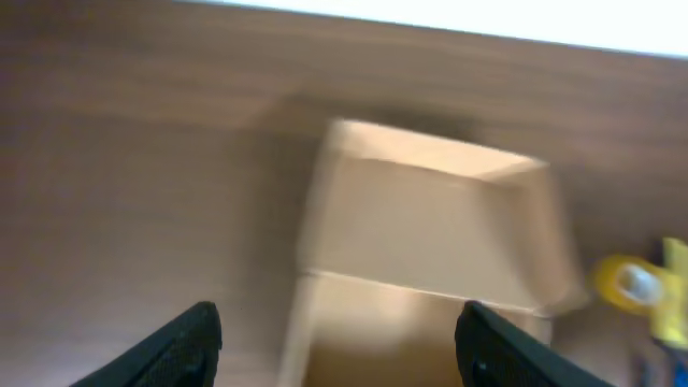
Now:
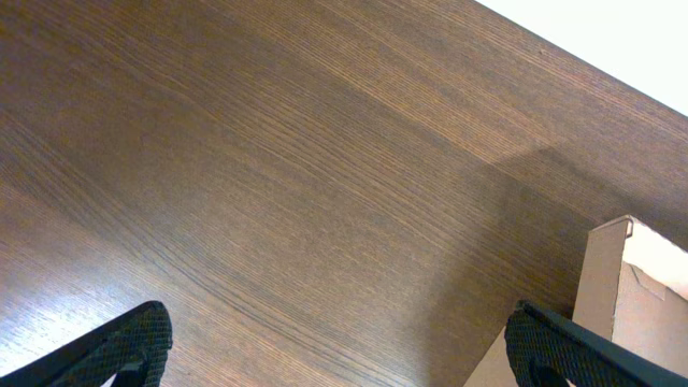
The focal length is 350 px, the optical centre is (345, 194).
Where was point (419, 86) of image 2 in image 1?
[166, 82]
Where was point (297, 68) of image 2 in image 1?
[46, 108]
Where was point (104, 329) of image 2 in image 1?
on the gripper
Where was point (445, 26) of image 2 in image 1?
[172, 22]
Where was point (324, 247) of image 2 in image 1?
[128, 260]
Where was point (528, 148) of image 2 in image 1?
[284, 97]
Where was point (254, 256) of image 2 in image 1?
[62, 296]
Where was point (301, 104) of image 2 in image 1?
[61, 139]
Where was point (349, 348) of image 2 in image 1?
hidden
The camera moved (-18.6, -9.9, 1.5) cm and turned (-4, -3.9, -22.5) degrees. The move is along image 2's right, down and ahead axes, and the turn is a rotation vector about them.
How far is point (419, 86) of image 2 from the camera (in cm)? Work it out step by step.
Match in image 1: (166, 82)
Lens distortion: small
With the camera's turn undone = (166, 82) rotated by (4, 3.9, 22.5) degrees = (250, 2)
Disparity in x = 250 - 419 = -169 px
Pixels from centre = 250 - 345 = -95 px
Depth = (focal length * move right - pixels from centre * move ahead) / disparity = (350 * (-18.6) - (-95) * 1.5) / (-169) = (-6510 - (-142.5)) / (-169) = -6367.5 / (-169) = 37.7 cm
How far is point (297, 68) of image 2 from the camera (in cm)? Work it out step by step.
Match in image 1: (46, 108)
Lens distortion: small
With the camera's turn undone = (46, 108) rotated by (4, 3.9, 22.5) degrees = (134, -15)
Disparity in x = 134 - 297 = -163 px
Pixels from centre = 134 - 345 = -211 px
Depth = (focal length * move right - pixels from centre * move ahead) / disparity = (350 * (-18.6) - (-211) * 1.5) / (-163) = (-6510 - (-316.5)) / (-163) = -6193.5 / (-163) = 38.0 cm
